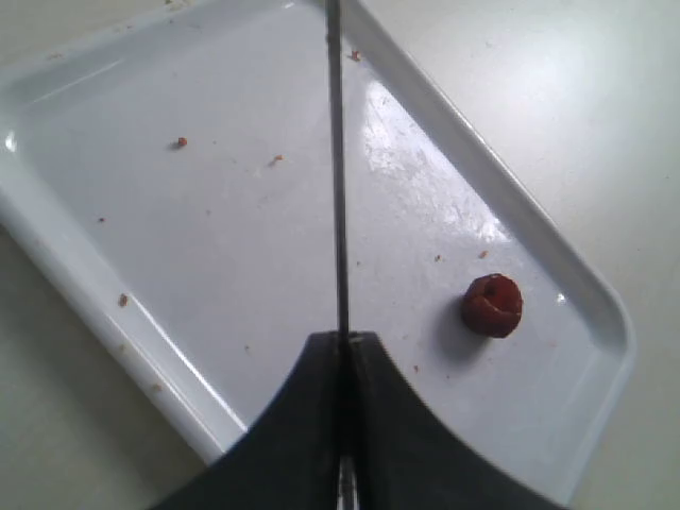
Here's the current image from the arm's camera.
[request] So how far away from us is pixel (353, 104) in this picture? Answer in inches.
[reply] Estimated at 9.8 in.
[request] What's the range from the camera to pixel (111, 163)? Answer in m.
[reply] That's 0.193 m.
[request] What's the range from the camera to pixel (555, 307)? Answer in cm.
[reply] I'd say 25.6 cm.
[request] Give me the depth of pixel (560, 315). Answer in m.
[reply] I'd estimate 0.256 m.
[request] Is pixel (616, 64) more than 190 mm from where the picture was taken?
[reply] Yes
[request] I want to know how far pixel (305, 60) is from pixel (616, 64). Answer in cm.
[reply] 23.7 cm or so.
